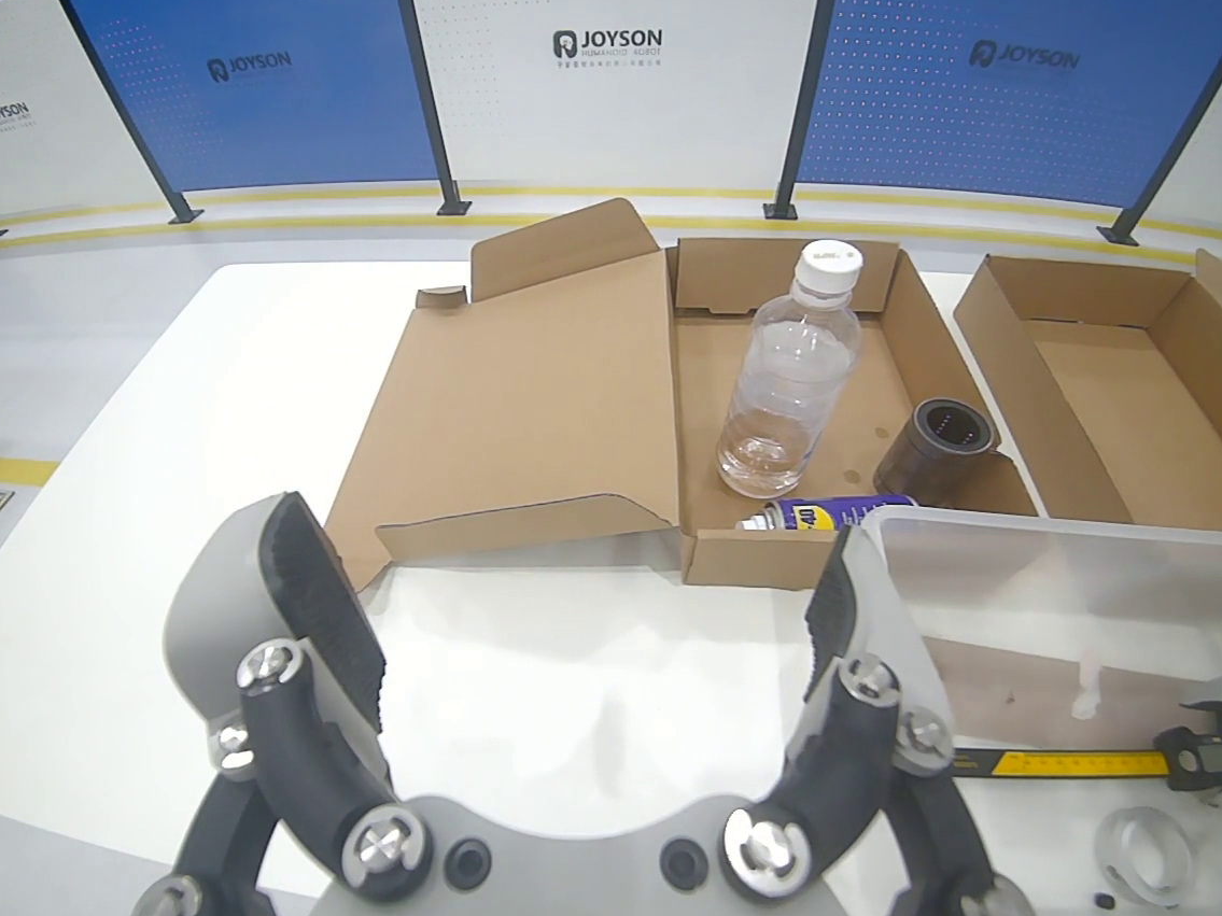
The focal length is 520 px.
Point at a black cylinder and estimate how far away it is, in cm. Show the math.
Position in the image: (946, 436)
Edge pixels: (900, 432), (967, 476)
Size in the image = sqrt((967 - 900)**2 + (476 - 432)**2) = 80 px
Actual size ~ 5.1 cm
Depth = focal length * actual size / size in the image = 520 * 5.1 / 80 = 33.1 cm
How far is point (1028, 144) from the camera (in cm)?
182.7
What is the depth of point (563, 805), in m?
0.287
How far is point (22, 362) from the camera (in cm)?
191.4
